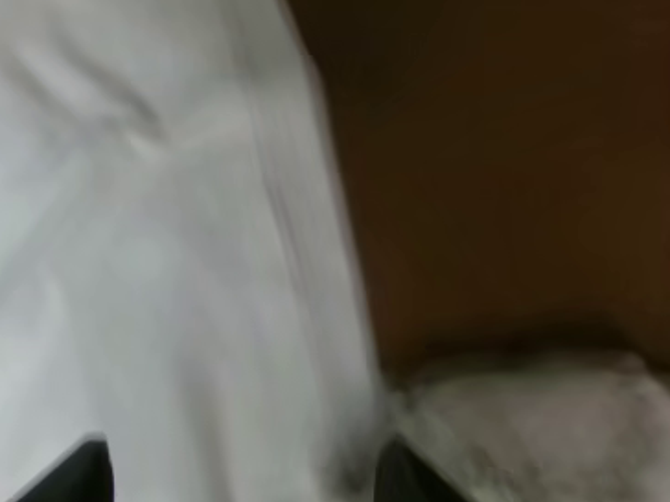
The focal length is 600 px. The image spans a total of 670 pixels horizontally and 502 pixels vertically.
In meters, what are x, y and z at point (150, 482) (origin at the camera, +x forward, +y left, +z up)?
(0.263, 0.085, -0.107)

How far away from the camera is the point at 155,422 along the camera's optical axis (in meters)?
0.264

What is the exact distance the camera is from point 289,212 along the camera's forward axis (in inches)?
10.77

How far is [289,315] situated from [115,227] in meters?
0.090

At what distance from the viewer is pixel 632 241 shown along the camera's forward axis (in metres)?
0.295

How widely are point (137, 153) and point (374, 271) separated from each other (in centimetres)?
12.1

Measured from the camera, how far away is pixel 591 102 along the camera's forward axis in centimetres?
29.3

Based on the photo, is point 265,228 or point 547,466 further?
point 265,228

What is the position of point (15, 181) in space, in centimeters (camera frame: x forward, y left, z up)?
(25.6, 14.6, 3.2)

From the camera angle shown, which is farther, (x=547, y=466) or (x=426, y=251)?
(x=426, y=251)

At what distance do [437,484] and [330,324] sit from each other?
197mm

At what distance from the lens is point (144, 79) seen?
265 mm

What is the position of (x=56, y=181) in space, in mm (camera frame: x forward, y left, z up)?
(259, 128, 32)

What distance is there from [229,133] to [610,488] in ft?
0.712

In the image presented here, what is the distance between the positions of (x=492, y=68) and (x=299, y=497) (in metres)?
0.215

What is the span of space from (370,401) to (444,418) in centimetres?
4.1

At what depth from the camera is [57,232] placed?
0.258 meters

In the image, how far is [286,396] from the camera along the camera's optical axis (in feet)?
0.893

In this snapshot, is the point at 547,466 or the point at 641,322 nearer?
the point at 547,466

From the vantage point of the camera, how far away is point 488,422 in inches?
9.56

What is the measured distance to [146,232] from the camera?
0.867 ft
